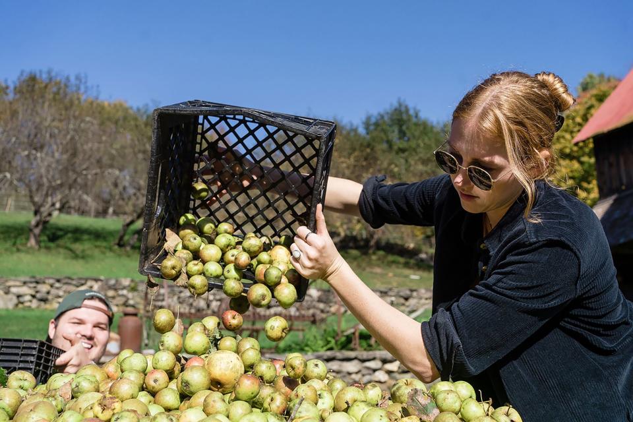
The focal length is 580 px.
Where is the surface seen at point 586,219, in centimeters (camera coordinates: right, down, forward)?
(97, 3, 208)

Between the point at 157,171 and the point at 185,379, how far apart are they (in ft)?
2.86

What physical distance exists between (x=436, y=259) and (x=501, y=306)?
718mm

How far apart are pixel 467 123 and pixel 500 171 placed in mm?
215

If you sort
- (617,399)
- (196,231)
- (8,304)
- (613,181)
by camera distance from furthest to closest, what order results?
(8,304), (613,181), (196,231), (617,399)

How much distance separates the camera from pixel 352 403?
7.02ft

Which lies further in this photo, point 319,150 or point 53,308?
point 53,308

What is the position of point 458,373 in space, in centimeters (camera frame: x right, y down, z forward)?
(52, 59, 209)

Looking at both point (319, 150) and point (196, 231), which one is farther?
point (196, 231)

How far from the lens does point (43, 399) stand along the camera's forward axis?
2.19 metres

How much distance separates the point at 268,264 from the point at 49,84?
25377 mm

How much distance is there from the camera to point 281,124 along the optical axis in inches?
90.4

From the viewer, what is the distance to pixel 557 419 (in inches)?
81.9

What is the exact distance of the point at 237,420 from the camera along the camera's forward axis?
1.93 m

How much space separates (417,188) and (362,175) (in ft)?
79.5

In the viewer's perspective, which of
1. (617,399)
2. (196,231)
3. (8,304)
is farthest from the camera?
(8,304)

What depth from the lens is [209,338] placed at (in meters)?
2.44

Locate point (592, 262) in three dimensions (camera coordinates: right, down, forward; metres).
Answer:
(0.97, 0.18, 2.02)

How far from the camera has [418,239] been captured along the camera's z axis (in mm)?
30016

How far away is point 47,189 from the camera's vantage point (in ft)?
74.5

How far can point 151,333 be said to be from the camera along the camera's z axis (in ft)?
42.4

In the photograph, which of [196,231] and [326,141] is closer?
[326,141]

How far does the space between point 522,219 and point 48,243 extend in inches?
1020
